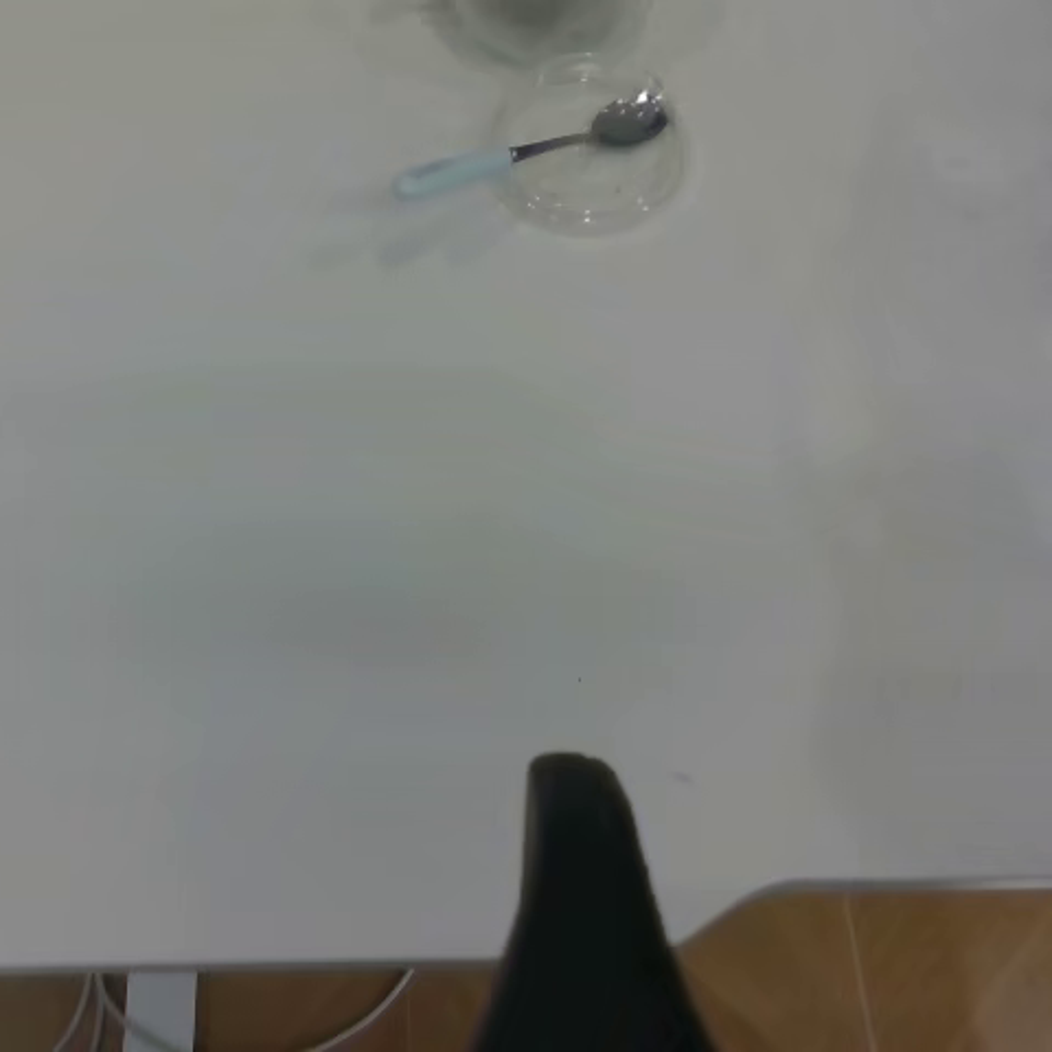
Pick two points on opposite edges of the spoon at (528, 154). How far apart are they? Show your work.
True size ~ 12.4 cm
Edge pixels: (401, 197), (665, 109)
Apparent size = sqrt((665 - 401)**2 + (197 - 109)**2) = 278 px
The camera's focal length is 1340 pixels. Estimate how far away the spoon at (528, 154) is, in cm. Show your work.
Depth = focal length * true size / apparent size = 1340 * 12.4 / 278 = 59.8 cm
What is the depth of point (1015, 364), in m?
0.538
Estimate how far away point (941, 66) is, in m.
0.605
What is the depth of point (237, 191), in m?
0.582
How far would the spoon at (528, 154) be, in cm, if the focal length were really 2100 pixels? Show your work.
Depth = focal length * true size / apparent size = 2100 * 12.4 / 278 = 93.7 cm
